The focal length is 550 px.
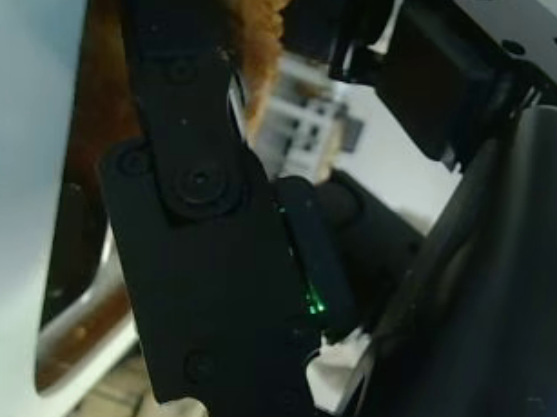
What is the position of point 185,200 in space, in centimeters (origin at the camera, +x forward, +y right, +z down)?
(7.8, -1.2, -0.1)

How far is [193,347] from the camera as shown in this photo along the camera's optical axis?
7.3cm

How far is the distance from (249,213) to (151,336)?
2.1cm

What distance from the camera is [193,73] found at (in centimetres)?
8.4

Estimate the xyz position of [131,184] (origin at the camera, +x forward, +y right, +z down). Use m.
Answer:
(0.080, -0.020, -0.003)

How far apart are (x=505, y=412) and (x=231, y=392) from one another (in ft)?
0.114

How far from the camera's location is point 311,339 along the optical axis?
73mm

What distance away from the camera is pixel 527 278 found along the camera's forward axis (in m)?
0.058

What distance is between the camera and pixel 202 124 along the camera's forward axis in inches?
3.21

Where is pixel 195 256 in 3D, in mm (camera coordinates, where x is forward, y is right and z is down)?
(76, -11, 7)

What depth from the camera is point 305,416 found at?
69 millimetres

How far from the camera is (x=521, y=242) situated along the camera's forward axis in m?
0.060

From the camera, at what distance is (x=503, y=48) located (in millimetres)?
91

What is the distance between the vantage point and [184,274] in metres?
0.076
